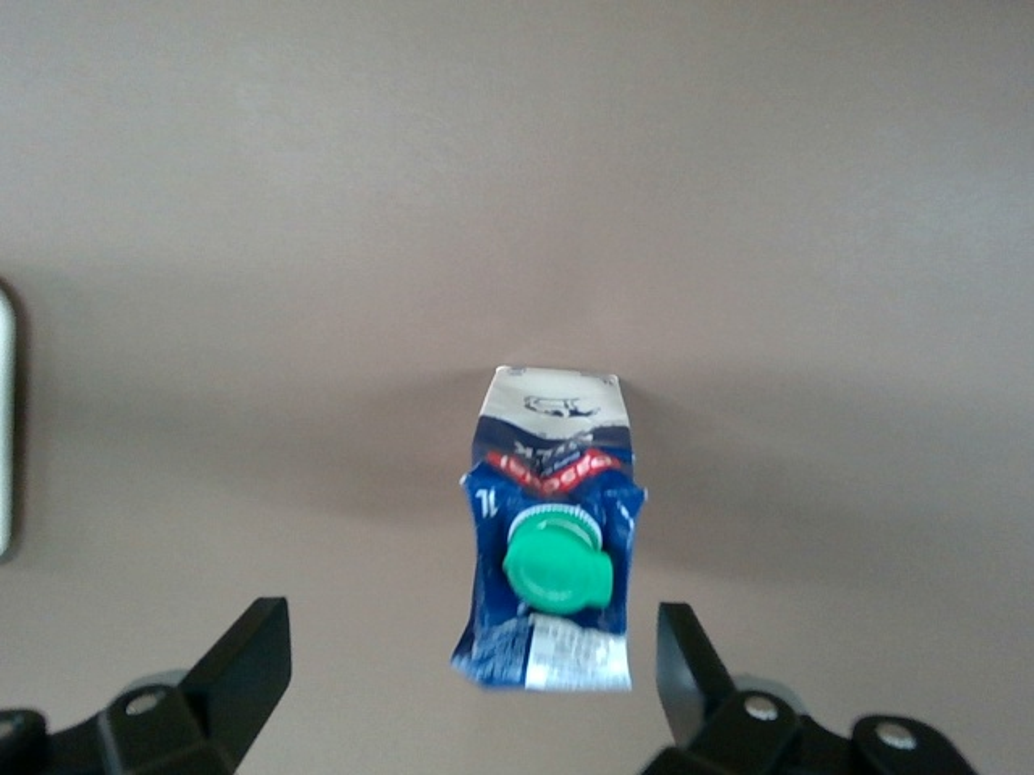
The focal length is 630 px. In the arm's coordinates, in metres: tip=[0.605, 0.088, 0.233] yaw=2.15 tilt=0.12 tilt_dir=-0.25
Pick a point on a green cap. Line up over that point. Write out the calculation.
Green cap: at (558, 569)
Spot straight below the gripper: (501, 537)
Error right in the picture ~ 0.020 m
Error up in the picture ~ -0.006 m
Picture right, in the arm's axes = (cos(yaw), sin(yaw)) = (cos(2.15), sin(2.15)) = (-0.547, 0.837)
Picture up, in the arm's axes = (-sin(yaw), cos(yaw)) = (-0.837, -0.547)
Move = error right * picture right + error up * picture up = 0.020 * (-0.547, 0.837) + (-0.006) * (-0.837, -0.547) = (-0.006, 0.020) m
Goal = tip + move = (0.605, 0.088) + (-0.006, 0.020) = (0.599, 0.108) m
Length of the move = sqrt((-0.006)**2 + 0.020**2) = 0.021 m
Already lined up (within 0.02 m)? 0.021 >= 0.02, so no
